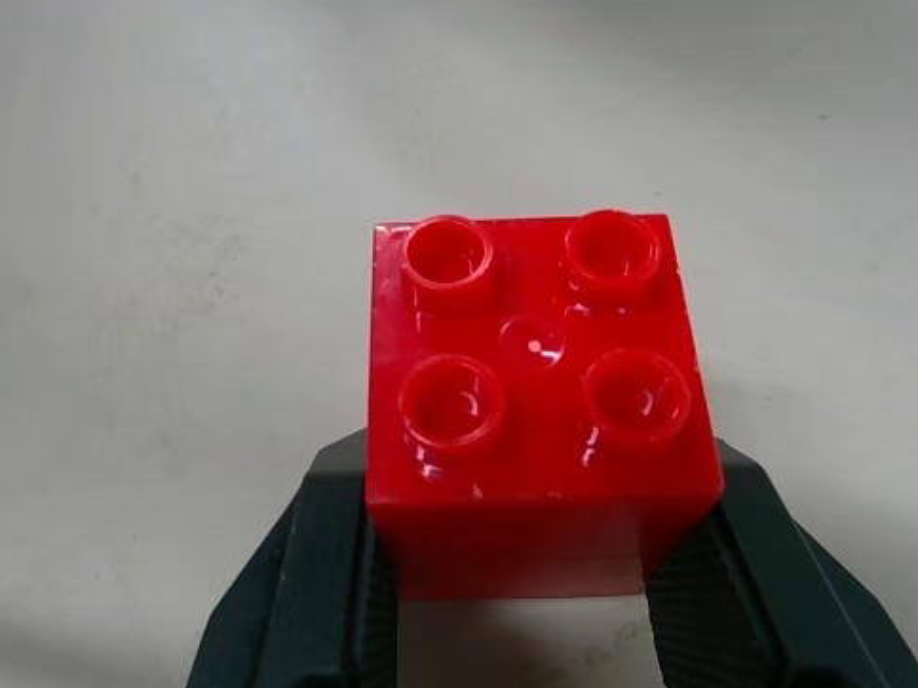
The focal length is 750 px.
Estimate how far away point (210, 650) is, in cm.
6.2
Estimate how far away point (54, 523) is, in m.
0.103
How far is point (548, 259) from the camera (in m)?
0.079
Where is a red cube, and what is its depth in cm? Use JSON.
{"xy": [542, 457], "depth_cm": 6.7}
